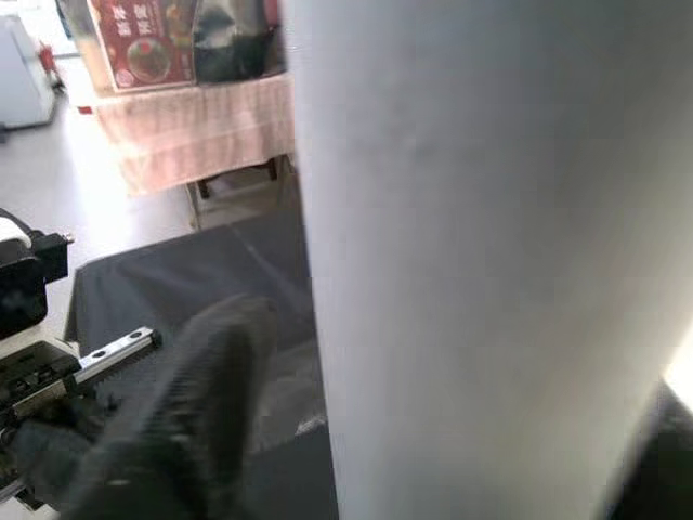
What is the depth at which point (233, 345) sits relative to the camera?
0.076 m

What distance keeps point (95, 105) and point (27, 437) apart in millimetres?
874

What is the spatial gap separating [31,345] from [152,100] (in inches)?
33.42

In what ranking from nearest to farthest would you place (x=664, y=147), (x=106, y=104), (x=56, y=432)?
(x=664, y=147), (x=56, y=432), (x=106, y=104)

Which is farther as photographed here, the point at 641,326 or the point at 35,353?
the point at 35,353

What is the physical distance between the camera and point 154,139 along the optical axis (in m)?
0.949

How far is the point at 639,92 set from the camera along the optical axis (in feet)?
0.151

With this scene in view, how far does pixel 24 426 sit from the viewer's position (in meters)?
0.174

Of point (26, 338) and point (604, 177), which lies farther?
point (26, 338)

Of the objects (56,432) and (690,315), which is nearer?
(690,315)

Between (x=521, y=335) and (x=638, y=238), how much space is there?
0.76 inches

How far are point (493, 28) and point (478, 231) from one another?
0.077ft

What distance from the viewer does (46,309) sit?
196mm

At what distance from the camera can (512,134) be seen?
0.051m

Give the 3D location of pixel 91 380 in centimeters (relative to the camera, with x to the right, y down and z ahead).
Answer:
(-11.8, 5.7, 19.9)

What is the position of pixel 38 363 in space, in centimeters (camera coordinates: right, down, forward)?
(-13.5, 4.7, 18.9)

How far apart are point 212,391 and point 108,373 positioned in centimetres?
17.1

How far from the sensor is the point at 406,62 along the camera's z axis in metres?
0.050

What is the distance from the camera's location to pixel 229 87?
988 mm

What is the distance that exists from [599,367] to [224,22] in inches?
41.22

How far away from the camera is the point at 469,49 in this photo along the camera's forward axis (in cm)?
4.9

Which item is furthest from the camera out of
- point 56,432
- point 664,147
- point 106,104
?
point 106,104

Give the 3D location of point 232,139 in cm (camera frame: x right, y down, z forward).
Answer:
(-27.7, -28.2, 105.0)
